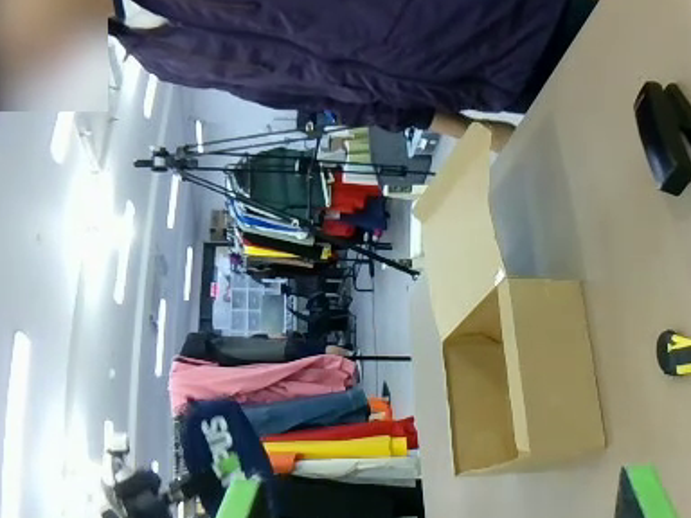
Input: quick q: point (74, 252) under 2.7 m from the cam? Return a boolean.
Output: False
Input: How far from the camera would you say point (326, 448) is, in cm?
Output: 214.1 cm
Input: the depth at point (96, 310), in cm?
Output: 532.8 cm
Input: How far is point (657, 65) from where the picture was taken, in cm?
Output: 51.3 cm
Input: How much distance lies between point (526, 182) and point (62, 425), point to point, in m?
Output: 4.312 m
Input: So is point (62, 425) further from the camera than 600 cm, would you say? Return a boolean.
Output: False
